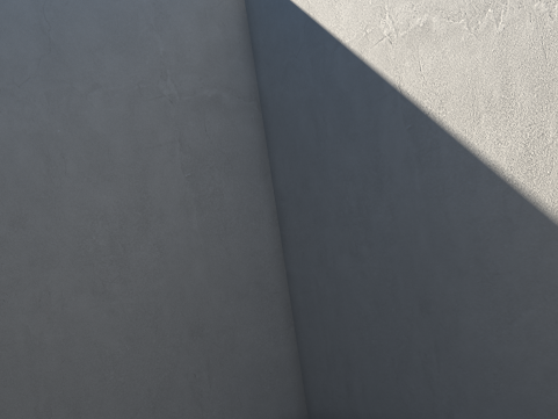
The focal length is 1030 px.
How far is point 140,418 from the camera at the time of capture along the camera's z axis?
17.9ft

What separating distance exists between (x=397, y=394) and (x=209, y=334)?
114 cm

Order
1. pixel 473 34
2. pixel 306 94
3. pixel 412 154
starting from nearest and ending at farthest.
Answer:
1. pixel 473 34
2. pixel 412 154
3. pixel 306 94

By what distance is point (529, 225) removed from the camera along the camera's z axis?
428 centimetres

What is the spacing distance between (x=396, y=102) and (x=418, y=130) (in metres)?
0.21

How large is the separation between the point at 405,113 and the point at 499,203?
739mm

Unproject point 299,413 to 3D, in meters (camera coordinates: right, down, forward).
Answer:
(0.12, 1.19, 5.96)

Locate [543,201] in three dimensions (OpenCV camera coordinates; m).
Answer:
(1.09, -0.03, 4.19)

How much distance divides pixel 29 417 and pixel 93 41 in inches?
78.8

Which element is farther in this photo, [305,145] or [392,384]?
[305,145]

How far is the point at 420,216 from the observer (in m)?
4.89

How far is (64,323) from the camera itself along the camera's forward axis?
17.4ft

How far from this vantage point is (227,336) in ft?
19.0

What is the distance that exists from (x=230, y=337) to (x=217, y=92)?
1399mm

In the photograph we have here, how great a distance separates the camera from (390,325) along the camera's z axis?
5194 mm

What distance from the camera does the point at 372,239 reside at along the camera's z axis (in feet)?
17.2

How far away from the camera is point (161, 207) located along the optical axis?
5.66 metres

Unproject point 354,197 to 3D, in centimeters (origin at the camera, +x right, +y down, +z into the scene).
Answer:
(39, -6, 534)

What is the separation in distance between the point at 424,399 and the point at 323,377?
901 mm

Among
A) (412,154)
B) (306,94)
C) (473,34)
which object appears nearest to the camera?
(473,34)

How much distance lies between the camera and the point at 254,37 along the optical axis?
602 cm

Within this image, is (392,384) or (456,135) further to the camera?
(392,384)

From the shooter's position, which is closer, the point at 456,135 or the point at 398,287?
the point at 456,135
